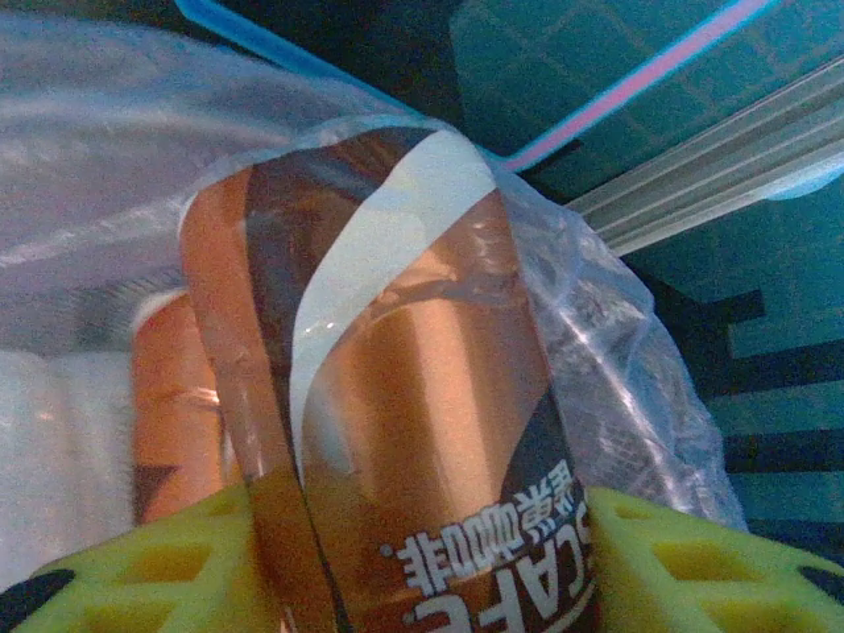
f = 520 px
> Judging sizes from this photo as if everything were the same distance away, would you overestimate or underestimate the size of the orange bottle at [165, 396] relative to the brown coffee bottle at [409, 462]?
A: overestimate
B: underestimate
B
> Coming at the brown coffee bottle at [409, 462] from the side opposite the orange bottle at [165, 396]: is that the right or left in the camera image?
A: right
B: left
A
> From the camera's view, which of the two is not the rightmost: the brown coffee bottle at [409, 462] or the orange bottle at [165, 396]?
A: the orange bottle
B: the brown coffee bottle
A
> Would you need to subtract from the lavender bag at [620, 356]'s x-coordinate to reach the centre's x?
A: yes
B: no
A
